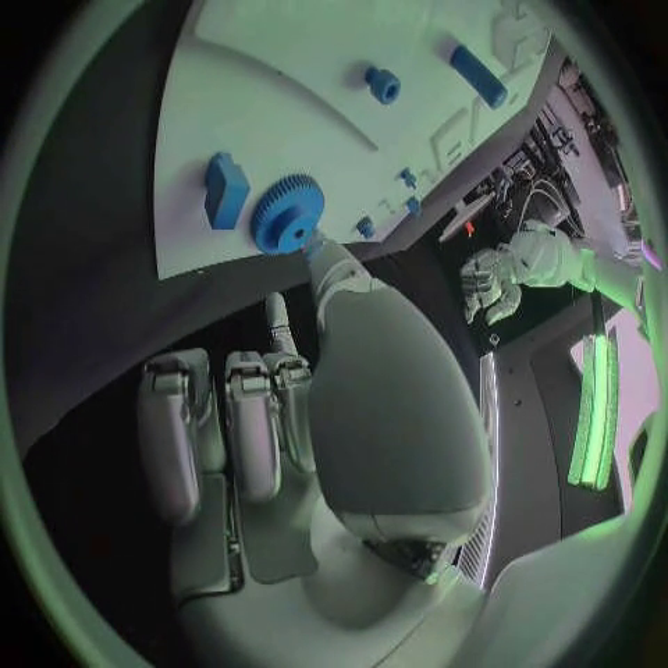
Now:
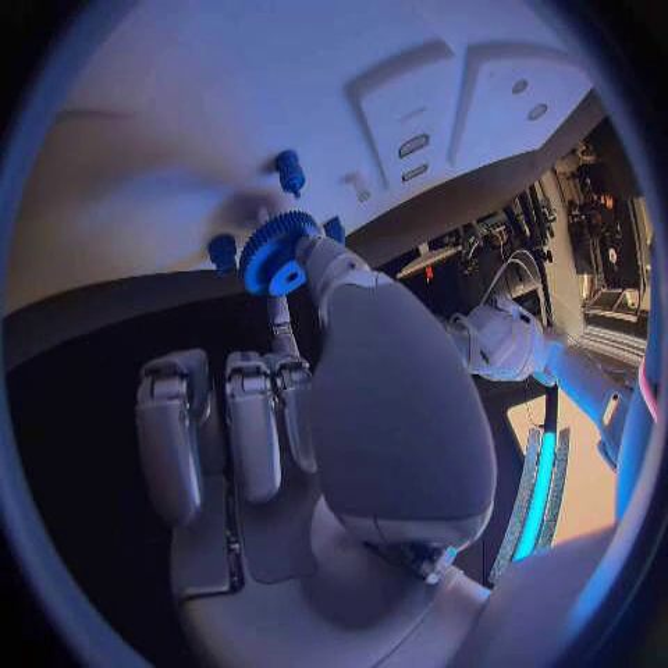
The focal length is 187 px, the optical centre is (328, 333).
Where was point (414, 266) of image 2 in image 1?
[453, 225]
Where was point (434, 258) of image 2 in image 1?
[471, 211]
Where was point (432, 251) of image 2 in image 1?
[468, 205]
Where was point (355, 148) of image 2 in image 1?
[428, 158]
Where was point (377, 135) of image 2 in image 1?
[439, 151]
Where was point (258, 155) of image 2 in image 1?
[395, 171]
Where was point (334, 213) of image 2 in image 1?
[412, 194]
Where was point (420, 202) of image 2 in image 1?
[456, 171]
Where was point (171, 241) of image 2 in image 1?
[346, 219]
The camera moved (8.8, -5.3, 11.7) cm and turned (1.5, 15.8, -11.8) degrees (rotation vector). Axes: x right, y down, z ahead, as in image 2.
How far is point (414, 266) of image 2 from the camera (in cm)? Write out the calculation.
Match in image 1: (453, 225)
Lens distortion: too large to triangulate
Estimated depth ≈ 144.2 cm
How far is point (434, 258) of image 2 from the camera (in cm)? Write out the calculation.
Match in image 1: (471, 211)
Lens distortion: too large to triangulate
Estimated depth ≈ 129.5 cm
